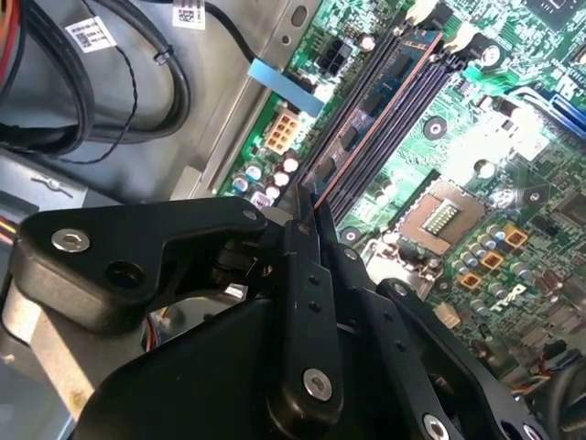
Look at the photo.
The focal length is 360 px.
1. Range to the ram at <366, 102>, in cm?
I'd say 16.1 centimetres.
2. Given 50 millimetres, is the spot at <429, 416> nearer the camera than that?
No
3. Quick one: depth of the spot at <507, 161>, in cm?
19.2 centimetres from the camera.
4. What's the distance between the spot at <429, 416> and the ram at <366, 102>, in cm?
Straight line: 13.0 centimetres.
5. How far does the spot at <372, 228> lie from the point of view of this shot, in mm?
It's about 212 millimetres away.
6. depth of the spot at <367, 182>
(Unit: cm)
Its depth is about 19.1 centimetres.
